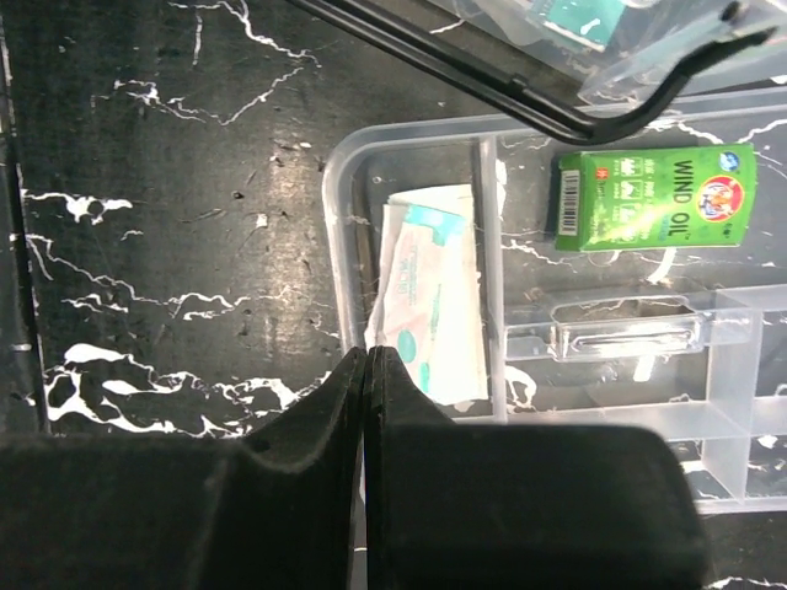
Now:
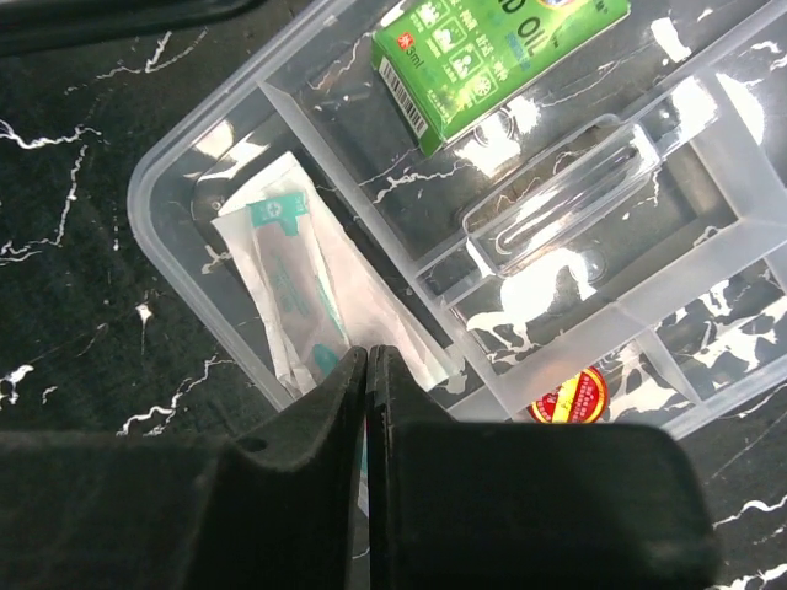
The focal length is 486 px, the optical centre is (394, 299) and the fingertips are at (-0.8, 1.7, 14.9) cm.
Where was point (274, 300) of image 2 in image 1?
[394, 280]
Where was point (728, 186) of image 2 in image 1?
[717, 377]
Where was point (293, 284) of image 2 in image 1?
[416, 277]
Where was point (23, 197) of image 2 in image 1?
[220, 72]
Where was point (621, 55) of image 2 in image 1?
[708, 258]
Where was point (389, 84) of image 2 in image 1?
[564, 185]
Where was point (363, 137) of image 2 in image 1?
[516, 202]
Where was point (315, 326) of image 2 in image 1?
[414, 316]
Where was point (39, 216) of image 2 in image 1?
[223, 96]
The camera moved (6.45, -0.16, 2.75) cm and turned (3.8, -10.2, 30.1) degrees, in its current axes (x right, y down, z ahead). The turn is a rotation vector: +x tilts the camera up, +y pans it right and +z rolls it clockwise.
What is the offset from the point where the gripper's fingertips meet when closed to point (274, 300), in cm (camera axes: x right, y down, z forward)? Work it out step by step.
Same point in image 1: (394, 280)
Lens distortion: small
Corrected for the turn = (394, 280) rotated by (-3.8, 10.2, -30.1) degrees = (476, 291)
Disparity in x = 476 - 274 = 202 px
Pixels from centre = 476 - 394 = 82 px
Depth = (focal length * move right - pixels from centre * move ahead) / disparity = (486 * 6.45 - 82 * 2.75) / 202 = (3134.7 - 225.5) / 202 = 2909.2 / 202 = 14.4 cm
Right of the camera = (x - centre x) * depth / focal length = (274 - 394) * 14.4 / 486 = -3.6 cm
Down from the camera = (y - centre y) * depth / focal length = (300 - 299) * 14.4 / 486 = 0.0 cm
From the fingertips = (right, down, depth) - fingertips = (-3.6, 0.0, 14.4) - (-0.8, 1.7, 14.9) = (-2.8, -1.7, -0.5) cm
Is that point where the fingertips would close? maybe
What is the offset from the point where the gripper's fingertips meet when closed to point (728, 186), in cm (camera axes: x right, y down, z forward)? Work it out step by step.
Same point in image 1: (717, 377)
Lens distortion: small
Corrected for the turn = (717, 377) rotated by (-3.8, 10.2, -30.1) degrees = (861, 198)
Disparity in x = 861 - 728 = 133 px
Pixels from centre = 861 - 394 = 467 px
Depth = (focal length * move right - pixels from centre * move ahead) / disparity = (486 * 6.45 - 467 * 2.75) / 133 = (3134.7 - 1284.25) / 133 = 1850.45 / 133 = 13.9 cm
Right of the camera ≈ 9.7 cm
Down from the camera ≈ -3.3 cm
From the fingertips = (right, down, depth) - fingertips = (9.7, -3.3, 13.9) - (-0.8, 1.7, 14.9) = (10.5, -5.0, -1.0) cm
Is that point where the fingertips would close? no
